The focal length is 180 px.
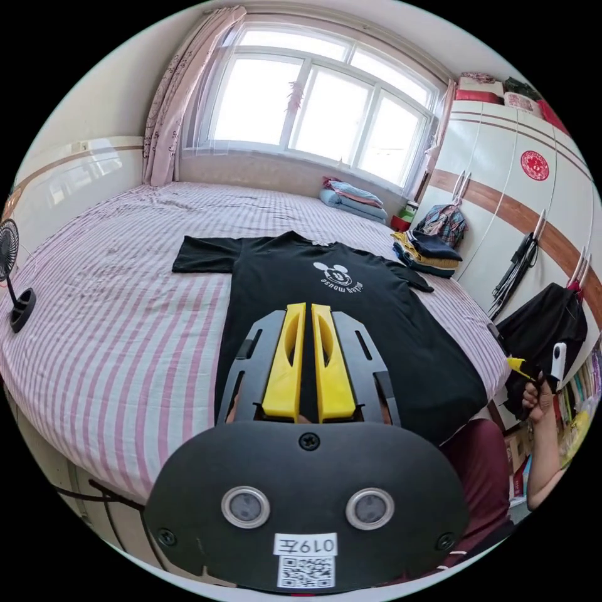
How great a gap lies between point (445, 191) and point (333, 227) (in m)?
1.633

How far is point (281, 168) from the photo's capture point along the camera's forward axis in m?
1.532

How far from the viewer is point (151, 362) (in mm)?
208

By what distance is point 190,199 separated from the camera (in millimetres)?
903

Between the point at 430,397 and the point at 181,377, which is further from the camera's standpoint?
the point at 430,397

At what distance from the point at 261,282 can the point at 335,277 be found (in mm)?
217

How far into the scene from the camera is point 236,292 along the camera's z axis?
1.187 ft

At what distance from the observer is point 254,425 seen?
50 mm

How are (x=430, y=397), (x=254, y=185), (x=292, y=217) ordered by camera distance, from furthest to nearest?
(x=254, y=185), (x=292, y=217), (x=430, y=397)

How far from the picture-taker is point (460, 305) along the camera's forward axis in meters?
0.617

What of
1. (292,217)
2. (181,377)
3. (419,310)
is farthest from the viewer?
(292,217)

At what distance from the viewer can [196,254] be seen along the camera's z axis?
0.453 meters

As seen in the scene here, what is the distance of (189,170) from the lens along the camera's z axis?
128.6 cm

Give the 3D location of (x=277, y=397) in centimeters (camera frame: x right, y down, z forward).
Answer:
(-1.1, 3.8, 6.6)

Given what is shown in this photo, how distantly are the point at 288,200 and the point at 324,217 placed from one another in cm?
40.0

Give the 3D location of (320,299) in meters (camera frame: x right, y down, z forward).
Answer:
(0.036, -0.014, 0.412)

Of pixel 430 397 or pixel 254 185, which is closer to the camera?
pixel 430 397

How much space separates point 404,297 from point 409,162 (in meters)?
2.553

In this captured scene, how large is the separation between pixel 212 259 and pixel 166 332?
250 millimetres

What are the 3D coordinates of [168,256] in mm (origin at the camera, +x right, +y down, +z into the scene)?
(-411, -147, 424)

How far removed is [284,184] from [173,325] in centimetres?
191.7

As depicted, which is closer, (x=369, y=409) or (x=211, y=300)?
(x=369, y=409)

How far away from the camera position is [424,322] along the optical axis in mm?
450
